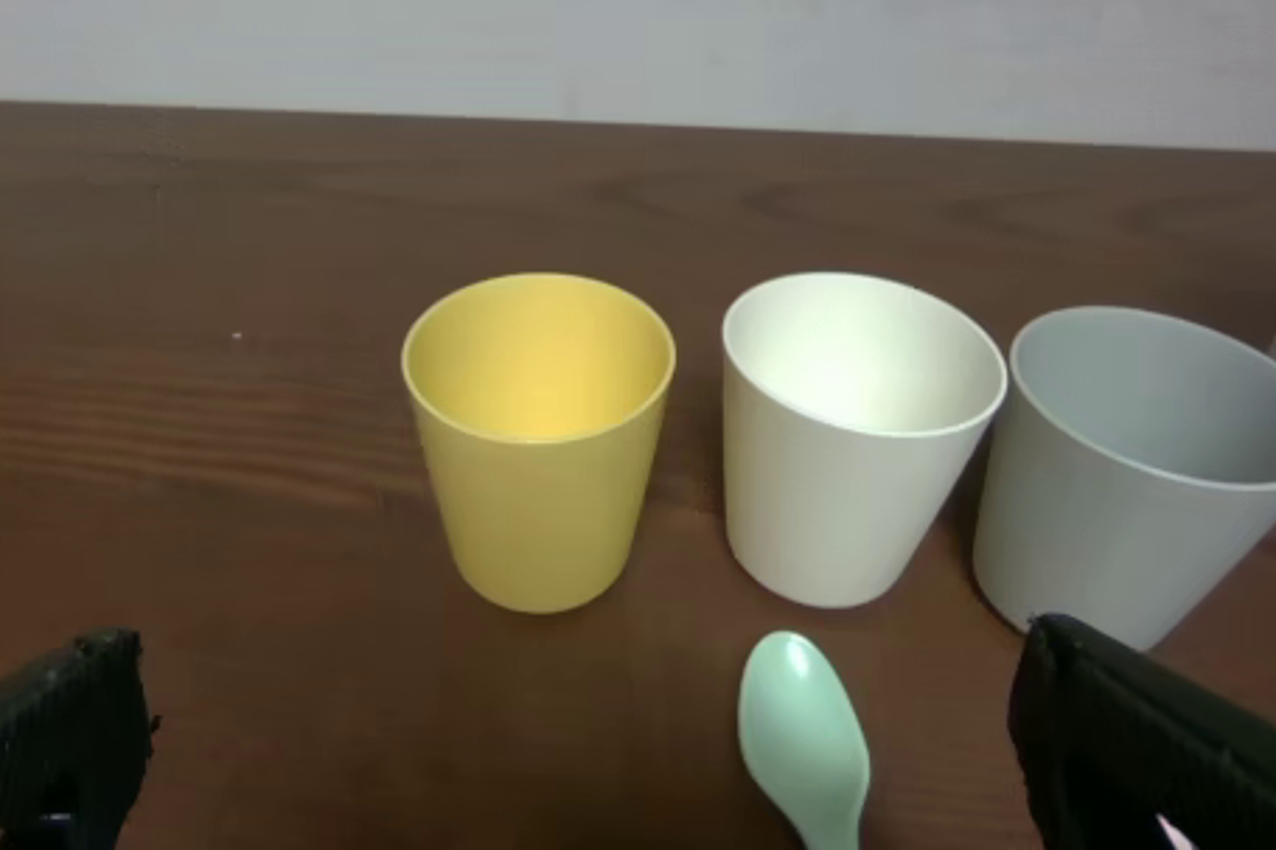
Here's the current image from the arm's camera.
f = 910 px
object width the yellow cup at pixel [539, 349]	6.6 centimeters.
